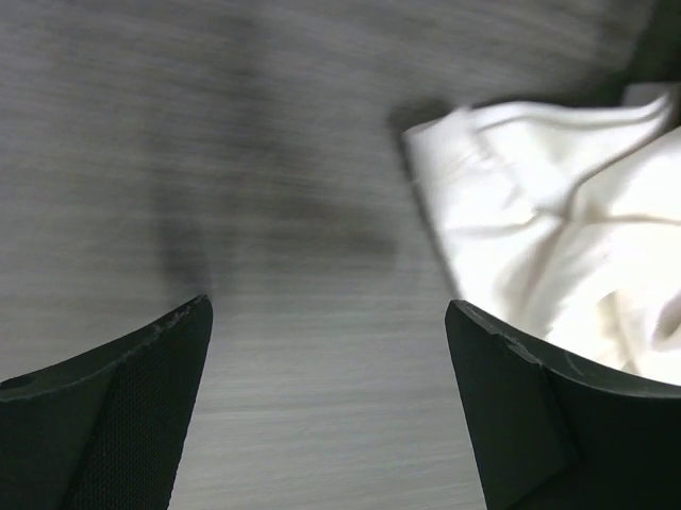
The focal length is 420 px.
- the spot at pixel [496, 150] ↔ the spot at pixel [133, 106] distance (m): 0.13
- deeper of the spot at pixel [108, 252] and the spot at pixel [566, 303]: spot at pixel [566, 303]
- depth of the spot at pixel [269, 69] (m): 0.13
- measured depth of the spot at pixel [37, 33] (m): 0.11
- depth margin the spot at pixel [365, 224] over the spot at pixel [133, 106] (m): 0.04
